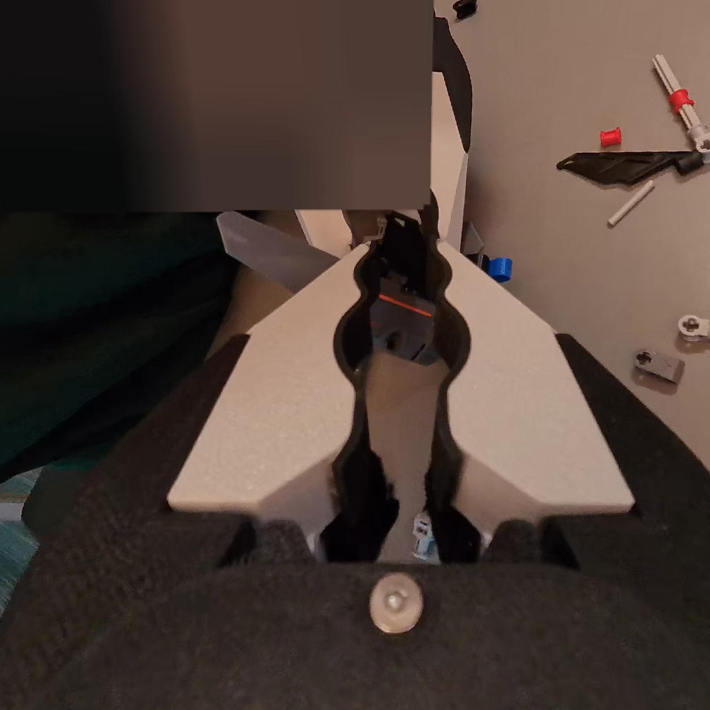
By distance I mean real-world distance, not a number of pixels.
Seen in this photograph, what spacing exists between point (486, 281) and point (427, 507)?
121 mm

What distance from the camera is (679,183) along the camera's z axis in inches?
6.47

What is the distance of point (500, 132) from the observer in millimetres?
228

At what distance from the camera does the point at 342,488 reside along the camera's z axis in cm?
7.6

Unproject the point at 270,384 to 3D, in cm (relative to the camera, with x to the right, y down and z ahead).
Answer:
(-1.4, 0.5, 8.5)

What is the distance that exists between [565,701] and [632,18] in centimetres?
27.7

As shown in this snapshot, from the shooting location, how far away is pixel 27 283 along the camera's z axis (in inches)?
9.83

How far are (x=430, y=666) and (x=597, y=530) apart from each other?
28mm

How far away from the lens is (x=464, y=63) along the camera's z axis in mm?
186

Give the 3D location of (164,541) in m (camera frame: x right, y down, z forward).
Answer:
(-0.024, 0.023, 0.066)

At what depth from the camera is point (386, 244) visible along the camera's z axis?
0.156 m

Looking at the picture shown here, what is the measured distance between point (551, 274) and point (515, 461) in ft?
0.477

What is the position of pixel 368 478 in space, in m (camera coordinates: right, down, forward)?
(0.008, 0.055, 0.220)

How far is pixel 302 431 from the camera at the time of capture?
0.253ft

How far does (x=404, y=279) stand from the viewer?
0.160m

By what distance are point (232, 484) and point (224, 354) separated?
0.097 ft

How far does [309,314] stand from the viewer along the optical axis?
0.327ft
